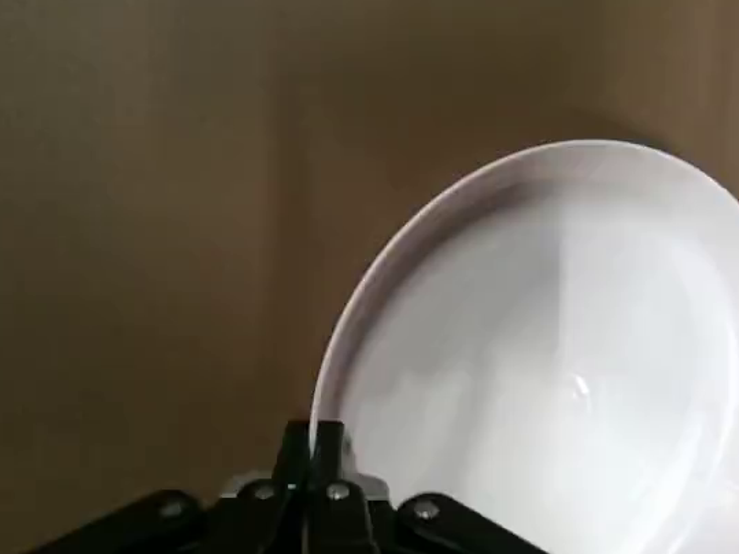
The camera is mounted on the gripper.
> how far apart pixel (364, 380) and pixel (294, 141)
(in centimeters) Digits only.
7.3
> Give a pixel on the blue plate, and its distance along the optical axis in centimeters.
Not visible
